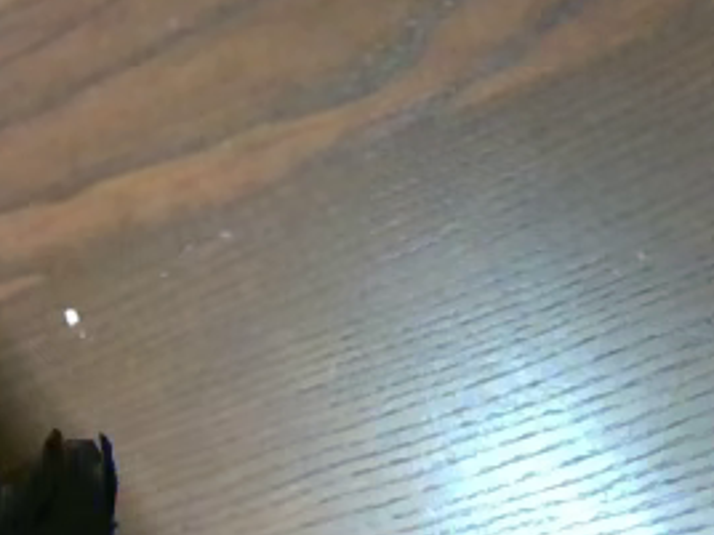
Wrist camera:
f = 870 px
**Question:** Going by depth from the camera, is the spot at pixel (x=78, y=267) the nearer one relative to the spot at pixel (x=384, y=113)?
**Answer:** no

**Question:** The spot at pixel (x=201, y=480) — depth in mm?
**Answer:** 297

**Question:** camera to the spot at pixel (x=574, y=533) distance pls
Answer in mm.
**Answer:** 260

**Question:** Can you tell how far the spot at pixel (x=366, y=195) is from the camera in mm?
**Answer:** 251

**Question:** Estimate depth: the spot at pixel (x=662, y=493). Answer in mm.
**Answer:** 247

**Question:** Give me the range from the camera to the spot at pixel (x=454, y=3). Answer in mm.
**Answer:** 227

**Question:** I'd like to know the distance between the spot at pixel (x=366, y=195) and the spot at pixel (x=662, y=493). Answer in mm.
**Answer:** 123

